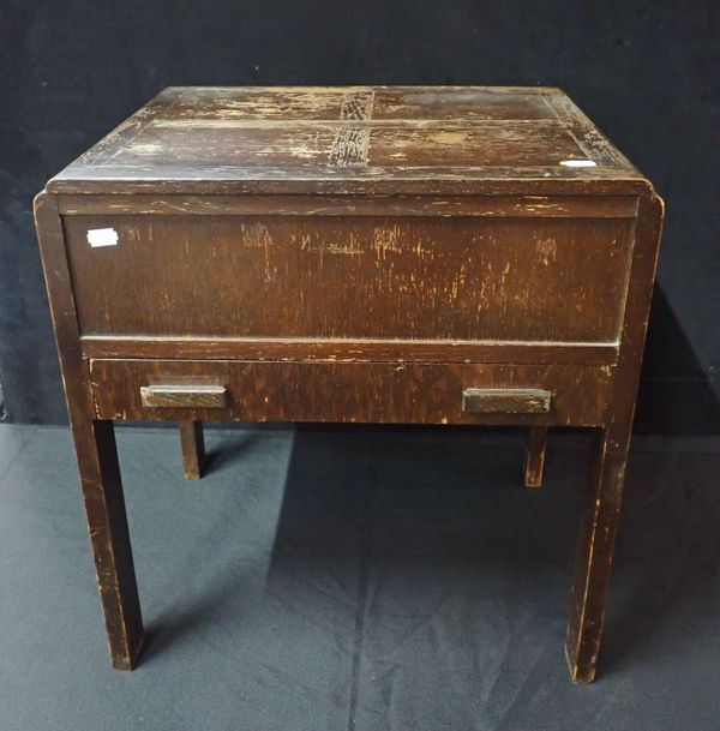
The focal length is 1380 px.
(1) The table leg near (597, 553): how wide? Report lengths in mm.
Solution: 34 millimetres
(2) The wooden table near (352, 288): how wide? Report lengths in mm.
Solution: 552 millimetres
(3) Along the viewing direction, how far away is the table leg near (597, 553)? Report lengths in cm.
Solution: 136.2 centimetres
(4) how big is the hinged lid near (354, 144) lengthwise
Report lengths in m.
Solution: 0.538 metres
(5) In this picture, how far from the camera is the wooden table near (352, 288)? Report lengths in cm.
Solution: 125.4 centimetres
